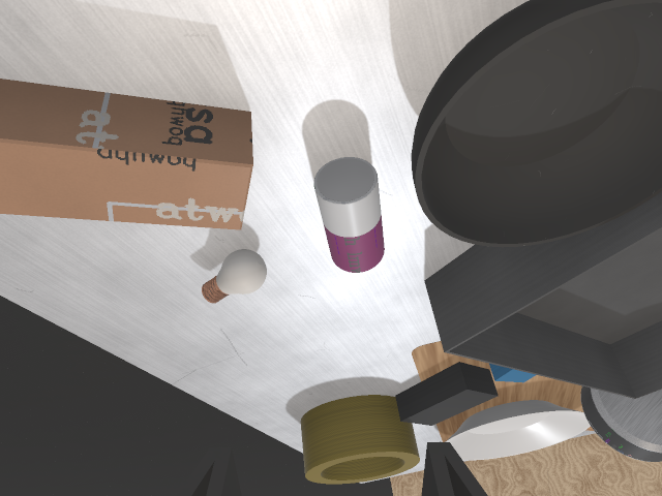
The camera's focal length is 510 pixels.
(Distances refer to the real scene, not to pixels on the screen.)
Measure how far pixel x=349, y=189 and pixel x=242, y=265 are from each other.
2.8 in
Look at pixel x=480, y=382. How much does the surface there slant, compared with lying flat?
90 degrees
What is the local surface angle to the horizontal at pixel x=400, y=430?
90 degrees
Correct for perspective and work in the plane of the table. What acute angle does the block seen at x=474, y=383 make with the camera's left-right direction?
52 degrees
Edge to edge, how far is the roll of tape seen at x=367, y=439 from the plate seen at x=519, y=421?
1.9 in
